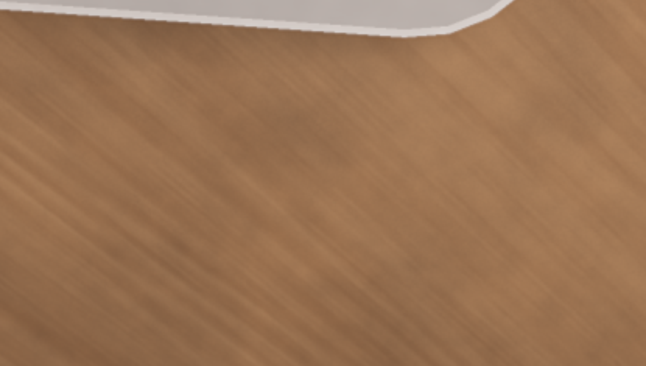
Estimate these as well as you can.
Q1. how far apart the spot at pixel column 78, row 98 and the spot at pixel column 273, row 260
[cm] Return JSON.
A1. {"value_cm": 10.4}

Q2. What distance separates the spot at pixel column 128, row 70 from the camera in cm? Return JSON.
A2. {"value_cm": 34.4}

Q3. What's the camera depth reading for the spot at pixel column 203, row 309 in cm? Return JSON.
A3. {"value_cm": 39.5}

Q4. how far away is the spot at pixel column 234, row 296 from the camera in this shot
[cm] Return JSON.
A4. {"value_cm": 39.2}

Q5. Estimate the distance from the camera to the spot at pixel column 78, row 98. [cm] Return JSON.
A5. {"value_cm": 35.0}

